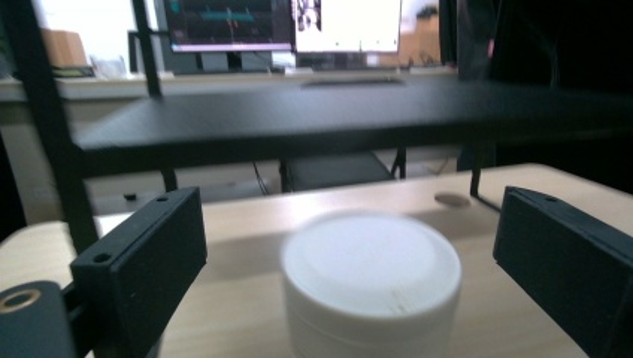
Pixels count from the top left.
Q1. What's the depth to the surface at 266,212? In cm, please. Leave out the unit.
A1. 42.9

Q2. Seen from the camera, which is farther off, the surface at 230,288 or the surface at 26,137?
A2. surface at 26,137

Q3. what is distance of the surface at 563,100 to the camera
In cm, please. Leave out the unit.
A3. 27.1

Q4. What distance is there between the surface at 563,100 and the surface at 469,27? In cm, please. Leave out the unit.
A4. 124.2

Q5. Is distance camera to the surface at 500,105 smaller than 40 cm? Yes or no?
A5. yes

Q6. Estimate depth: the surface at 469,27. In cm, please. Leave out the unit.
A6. 130.5

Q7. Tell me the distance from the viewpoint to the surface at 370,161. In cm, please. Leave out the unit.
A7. 115.7

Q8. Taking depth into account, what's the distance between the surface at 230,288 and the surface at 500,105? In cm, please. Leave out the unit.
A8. 27.3

